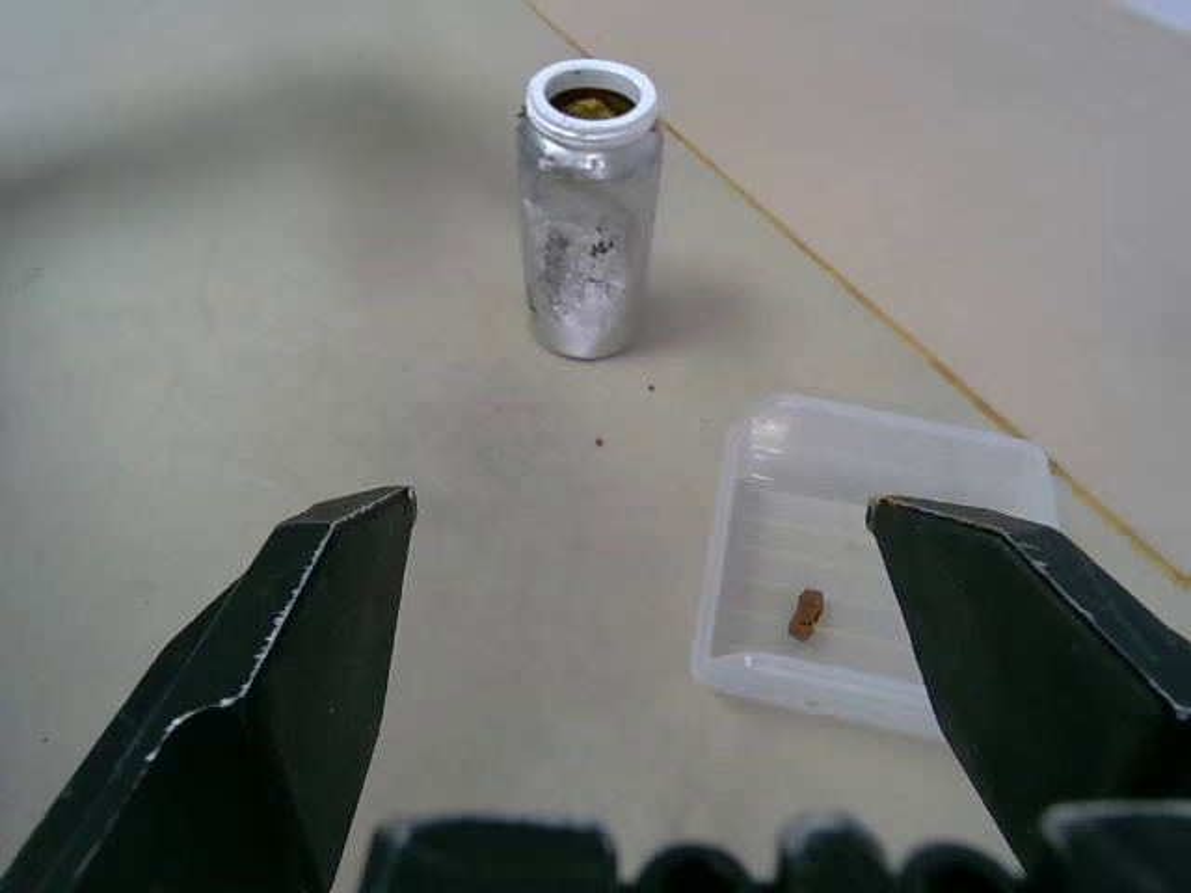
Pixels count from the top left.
Question: How long is it, the silver-grey jar? (Unit: centimetres) Number only.
Answer: 11.3

Question: Please check if the silver-grey jar's width goes beyond 3 cm.
Answer: yes

